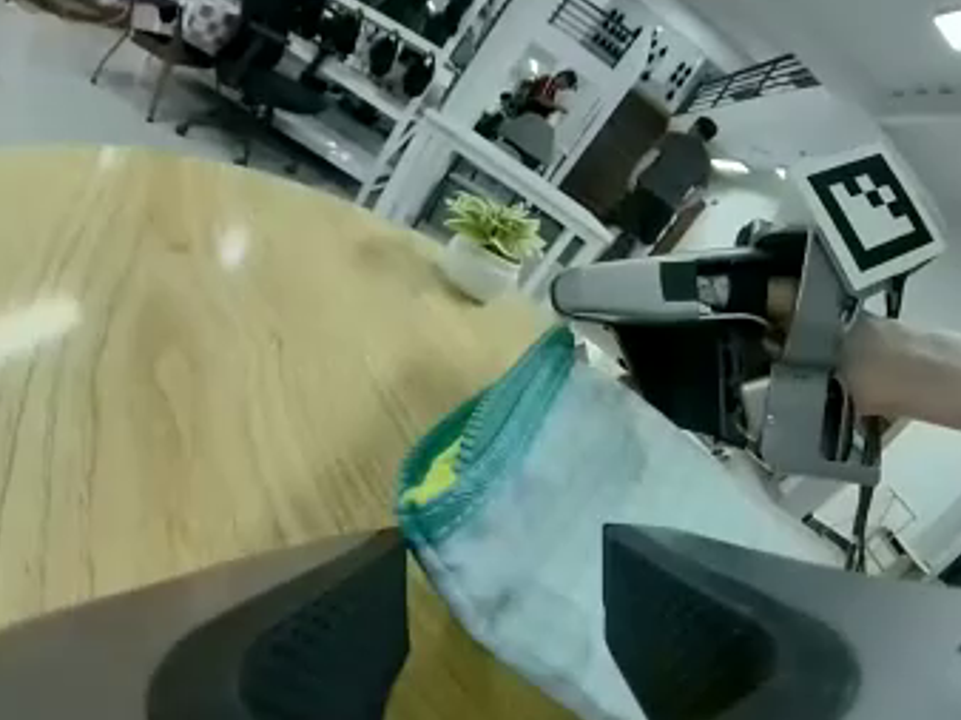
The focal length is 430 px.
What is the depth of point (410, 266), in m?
0.32
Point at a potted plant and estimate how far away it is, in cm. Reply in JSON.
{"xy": [490, 249], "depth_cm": 31.3}
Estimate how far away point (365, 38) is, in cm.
220.3
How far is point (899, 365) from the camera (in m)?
0.17
